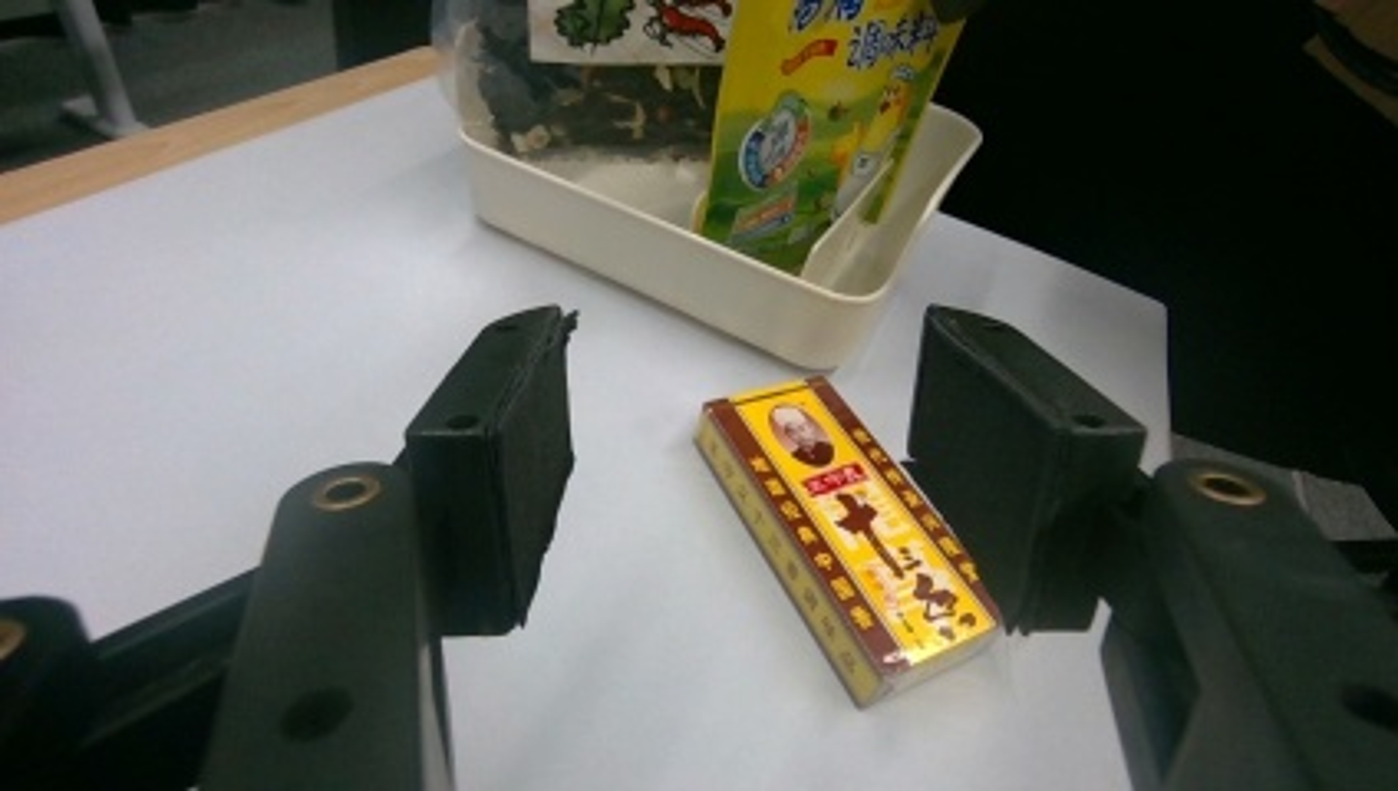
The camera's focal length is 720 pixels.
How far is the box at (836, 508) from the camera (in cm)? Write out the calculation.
Actual span: about 12.1 cm
Edge pixels: (762, 388), (937, 671)
Span in the image = sqrt((937 - 762)^2 + (671 - 388)^2) = 333 px
Depth = focal length * actual span / span in the image = 720 * 12.1 / 333 = 26.2 cm
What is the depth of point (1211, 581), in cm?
6.1
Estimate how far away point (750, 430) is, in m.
0.28
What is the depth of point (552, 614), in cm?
23.0
